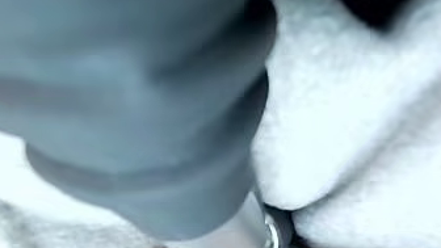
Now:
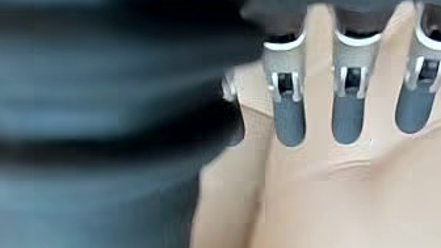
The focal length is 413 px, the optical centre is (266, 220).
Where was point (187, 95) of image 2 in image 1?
on the gripper
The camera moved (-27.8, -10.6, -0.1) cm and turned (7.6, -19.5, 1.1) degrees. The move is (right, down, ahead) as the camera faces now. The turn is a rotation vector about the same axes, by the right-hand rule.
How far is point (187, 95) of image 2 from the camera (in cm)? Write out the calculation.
Match in image 1: it moves with the camera, so can't triangulate
Depth ≈ 5.6 cm
